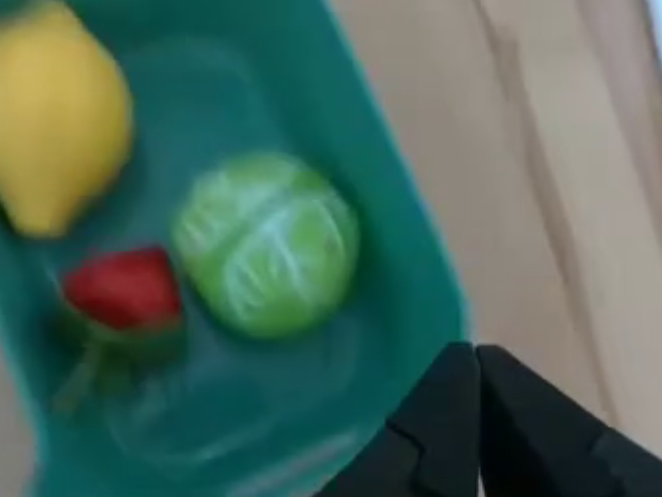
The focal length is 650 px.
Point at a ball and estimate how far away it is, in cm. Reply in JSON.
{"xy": [268, 222], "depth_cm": 16.8}
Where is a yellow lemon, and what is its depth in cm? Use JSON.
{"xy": [38, 90], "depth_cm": 16.2}
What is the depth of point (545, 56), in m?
0.265
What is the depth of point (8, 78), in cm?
16.1
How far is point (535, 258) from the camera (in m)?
0.238
